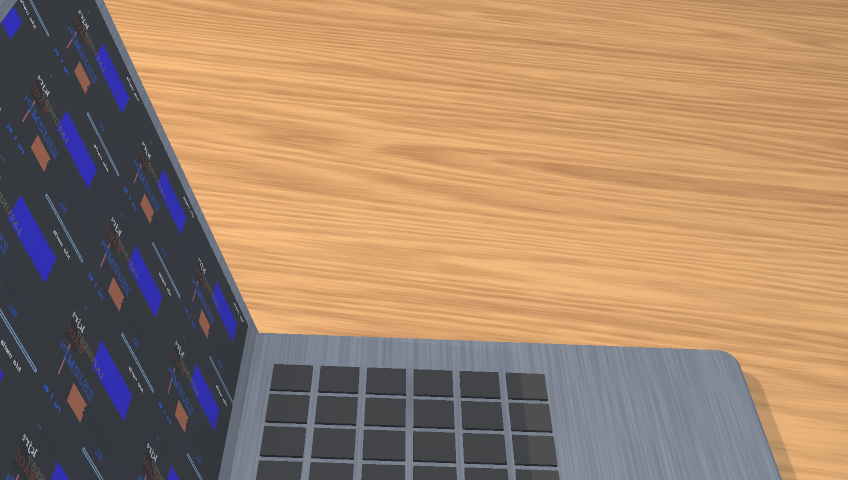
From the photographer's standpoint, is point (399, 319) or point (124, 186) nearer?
point (124, 186)

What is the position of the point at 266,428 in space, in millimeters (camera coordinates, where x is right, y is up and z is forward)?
(-60, -72, 460)

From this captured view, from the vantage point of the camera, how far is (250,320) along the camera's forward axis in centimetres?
50.7

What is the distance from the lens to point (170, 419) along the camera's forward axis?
0.396 m

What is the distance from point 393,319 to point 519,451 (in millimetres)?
111

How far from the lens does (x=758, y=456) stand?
46.2 cm

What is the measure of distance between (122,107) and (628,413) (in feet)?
0.745

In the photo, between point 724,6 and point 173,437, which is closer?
point 173,437

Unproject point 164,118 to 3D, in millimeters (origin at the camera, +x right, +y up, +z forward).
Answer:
(-150, 70, 699)

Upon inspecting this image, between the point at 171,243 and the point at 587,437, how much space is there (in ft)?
0.572

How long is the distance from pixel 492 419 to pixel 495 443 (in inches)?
0.54

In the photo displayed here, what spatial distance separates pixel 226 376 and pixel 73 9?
14.7cm

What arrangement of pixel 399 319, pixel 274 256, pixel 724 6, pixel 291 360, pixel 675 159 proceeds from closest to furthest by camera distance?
pixel 291 360 → pixel 399 319 → pixel 274 256 → pixel 675 159 → pixel 724 6

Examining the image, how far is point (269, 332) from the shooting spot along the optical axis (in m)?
0.532

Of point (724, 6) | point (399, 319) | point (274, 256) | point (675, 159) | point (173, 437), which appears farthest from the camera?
point (724, 6)

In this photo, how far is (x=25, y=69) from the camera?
14.03 inches

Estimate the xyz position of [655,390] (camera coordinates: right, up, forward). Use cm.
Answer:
(9.5, -6.1, 49.3)

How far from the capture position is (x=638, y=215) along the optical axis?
0.634m

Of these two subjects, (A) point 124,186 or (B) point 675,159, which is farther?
(B) point 675,159

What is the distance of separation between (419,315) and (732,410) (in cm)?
14.5

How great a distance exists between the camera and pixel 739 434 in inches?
18.61

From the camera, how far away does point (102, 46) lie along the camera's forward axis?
421 millimetres

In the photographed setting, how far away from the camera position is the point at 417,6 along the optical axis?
867mm
